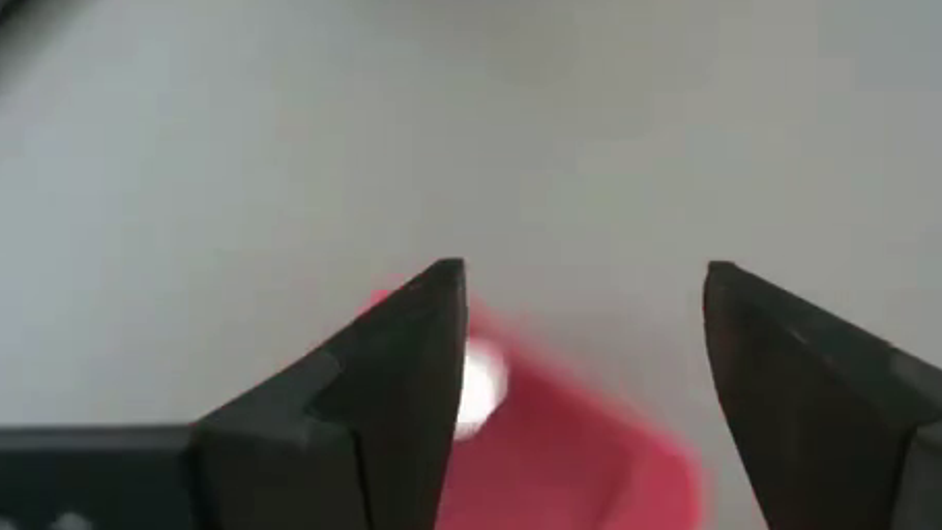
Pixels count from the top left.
Getting the fingertips onto the white bottle cap seen at <481, 386> requires moving 0.024 metres left, 0.080 metres down and 0.078 metres forward.
The approach depth from the fingertips to the red bin seen at <570, 446> is about 0.117 metres.
In the end effector frame, the vertical misalignment between the approach axis and the red bin seen at <570, 446> is 0.138 metres down.
